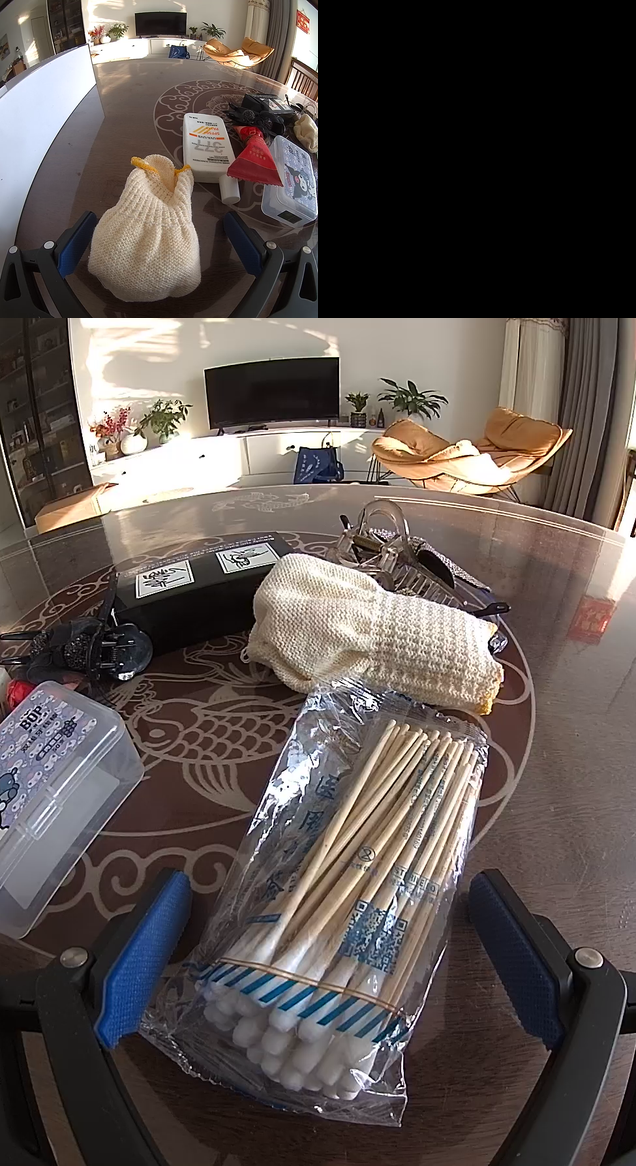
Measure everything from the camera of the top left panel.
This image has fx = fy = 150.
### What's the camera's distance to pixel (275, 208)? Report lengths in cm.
9.2 cm, roughly.

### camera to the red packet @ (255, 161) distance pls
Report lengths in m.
0.094 m, roughly.

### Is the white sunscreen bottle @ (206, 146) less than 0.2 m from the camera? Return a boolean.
true

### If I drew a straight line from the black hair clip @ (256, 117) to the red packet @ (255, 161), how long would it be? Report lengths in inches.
Estimated: 3.5 in.

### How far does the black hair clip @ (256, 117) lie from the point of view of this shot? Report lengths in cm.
The depth is 14.9 cm.

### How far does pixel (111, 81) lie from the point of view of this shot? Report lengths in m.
0.292 m, roughly.

